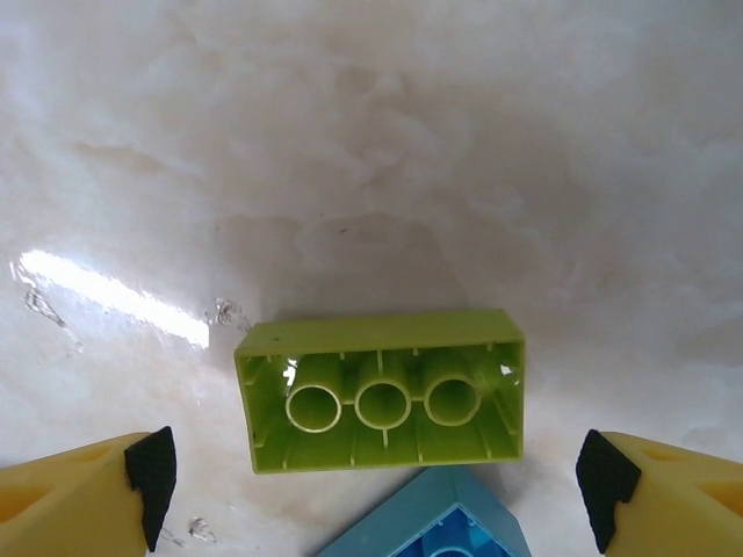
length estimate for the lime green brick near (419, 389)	63 millimeters
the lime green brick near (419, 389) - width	36 millimeters
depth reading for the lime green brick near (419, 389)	108 millimeters
